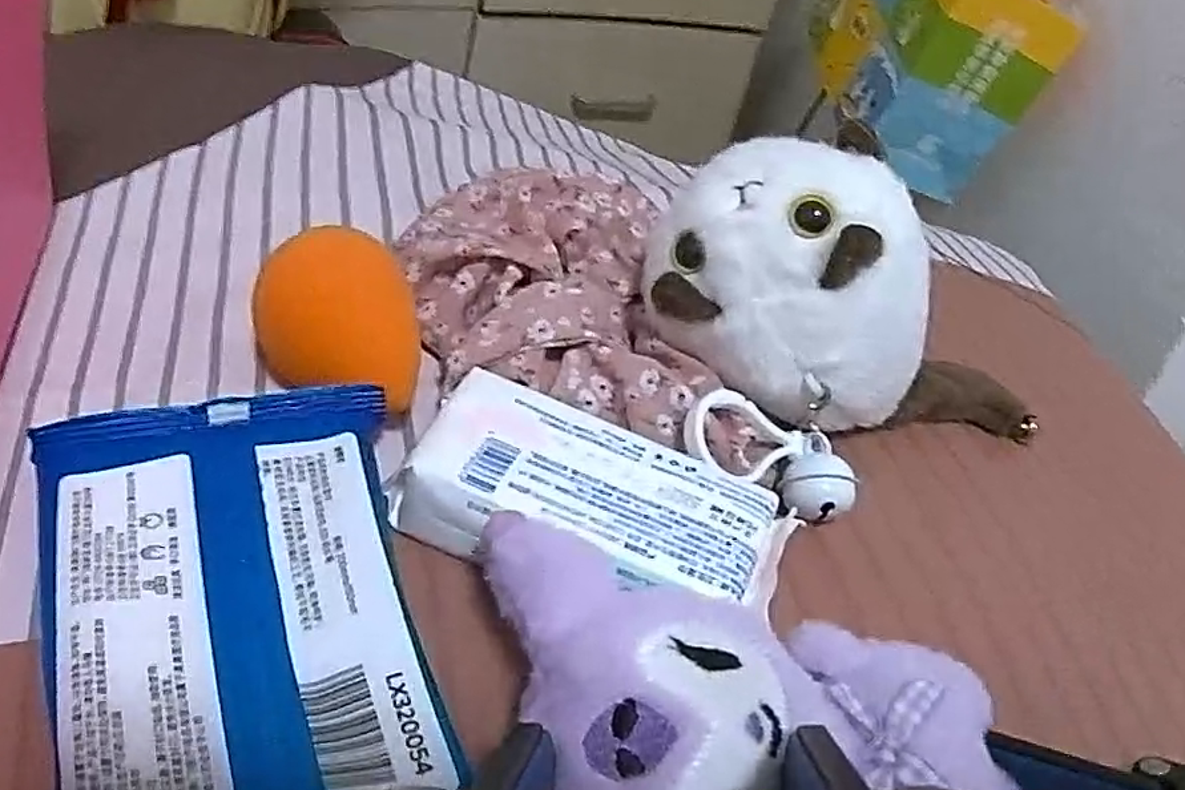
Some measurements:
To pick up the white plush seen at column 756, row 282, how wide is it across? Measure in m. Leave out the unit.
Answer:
0.074
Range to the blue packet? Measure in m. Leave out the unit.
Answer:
0.163
